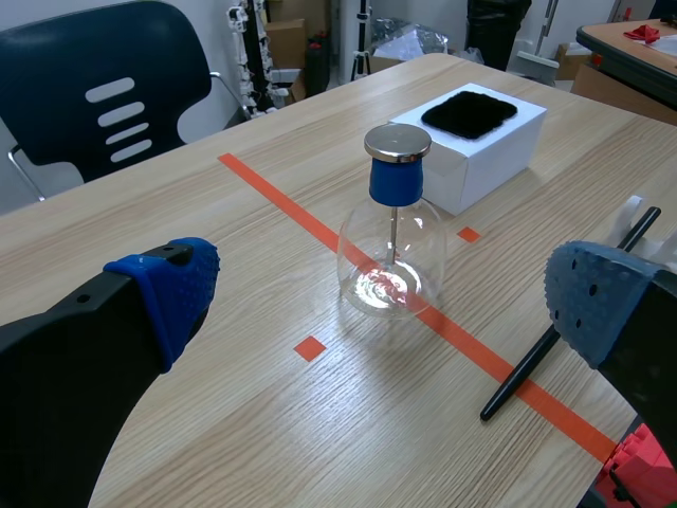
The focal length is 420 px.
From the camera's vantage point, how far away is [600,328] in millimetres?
90

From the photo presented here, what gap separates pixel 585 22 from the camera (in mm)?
2395

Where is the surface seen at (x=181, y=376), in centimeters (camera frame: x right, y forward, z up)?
(-13.0, 33.6, -9.3)

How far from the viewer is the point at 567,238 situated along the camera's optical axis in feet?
1.466

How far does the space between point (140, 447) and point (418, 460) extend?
198 mm

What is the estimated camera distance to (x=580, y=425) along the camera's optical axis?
0.303 meters

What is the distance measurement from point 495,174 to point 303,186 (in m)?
0.232

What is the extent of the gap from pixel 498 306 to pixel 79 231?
0.455 meters

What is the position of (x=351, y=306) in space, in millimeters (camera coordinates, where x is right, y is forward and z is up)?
(9, 386, -42)

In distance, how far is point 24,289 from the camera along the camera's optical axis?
0.405m

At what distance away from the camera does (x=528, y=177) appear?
53.0 centimetres

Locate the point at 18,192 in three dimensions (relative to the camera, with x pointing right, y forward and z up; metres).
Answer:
(-0.875, 1.113, 0.188)

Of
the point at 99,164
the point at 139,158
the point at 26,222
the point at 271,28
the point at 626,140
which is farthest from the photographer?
the point at 271,28

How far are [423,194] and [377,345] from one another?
21.8 centimetres

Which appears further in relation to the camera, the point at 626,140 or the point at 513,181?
the point at 626,140

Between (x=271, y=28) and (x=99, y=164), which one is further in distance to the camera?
(x=271, y=28)

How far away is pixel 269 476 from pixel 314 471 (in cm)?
3.1

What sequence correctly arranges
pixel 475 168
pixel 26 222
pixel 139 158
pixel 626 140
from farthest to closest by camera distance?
pixel 139 158 > pixel 626 140 > pixel 26 222 > pixel 475 168

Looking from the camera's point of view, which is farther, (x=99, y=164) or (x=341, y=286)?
(x=99, y=164)

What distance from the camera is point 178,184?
53.0 cm

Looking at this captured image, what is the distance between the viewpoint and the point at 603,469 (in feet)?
0.925

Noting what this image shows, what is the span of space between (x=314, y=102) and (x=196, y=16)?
4.830 ft

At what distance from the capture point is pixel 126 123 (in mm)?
966
